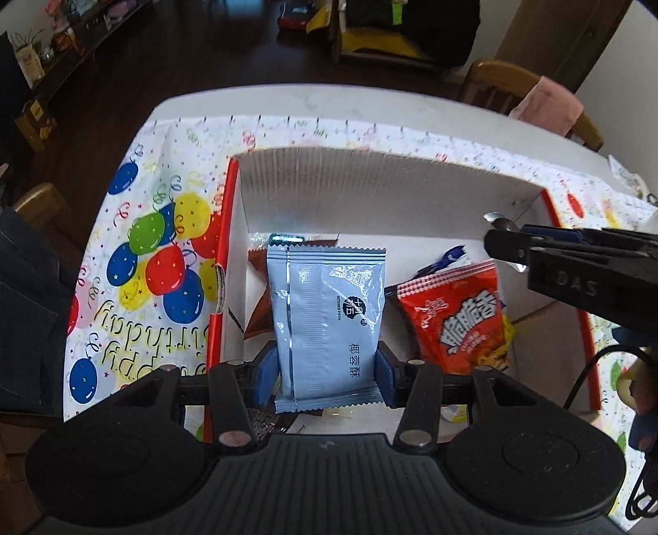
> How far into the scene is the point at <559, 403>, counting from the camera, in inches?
The depth is 7.7in.
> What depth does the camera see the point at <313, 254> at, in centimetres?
Roughly 14.6cm.
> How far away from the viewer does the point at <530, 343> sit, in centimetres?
I'd estimate 24.7cm.
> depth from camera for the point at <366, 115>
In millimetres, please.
That's 386mm.
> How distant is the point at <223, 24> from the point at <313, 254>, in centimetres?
It's about 282.6cm.
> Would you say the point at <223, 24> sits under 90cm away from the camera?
No.
